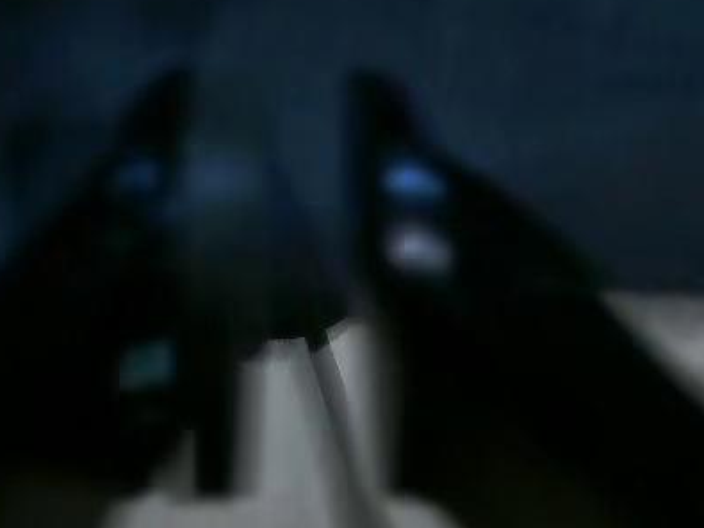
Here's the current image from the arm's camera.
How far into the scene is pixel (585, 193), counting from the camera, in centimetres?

22.4 cm

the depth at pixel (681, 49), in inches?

8.4 in

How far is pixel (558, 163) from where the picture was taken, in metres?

0.219 m

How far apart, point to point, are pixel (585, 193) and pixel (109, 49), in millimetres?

110 mm

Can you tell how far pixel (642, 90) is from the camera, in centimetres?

21.6 cm

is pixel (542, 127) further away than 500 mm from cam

Nope

